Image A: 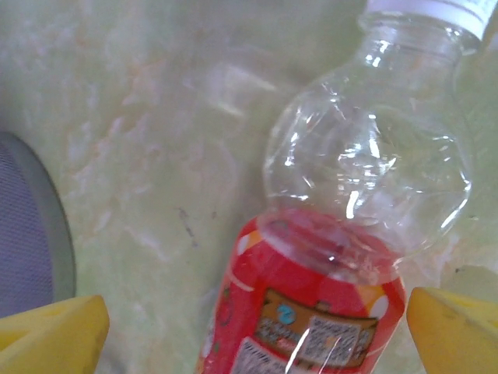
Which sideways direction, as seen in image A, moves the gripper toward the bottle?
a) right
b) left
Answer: a
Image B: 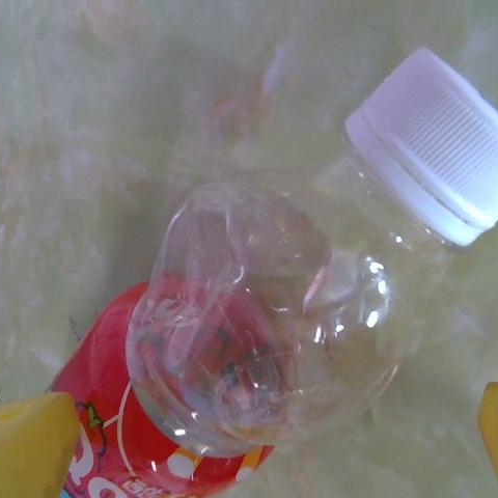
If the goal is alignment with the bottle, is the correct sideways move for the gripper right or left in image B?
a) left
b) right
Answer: b
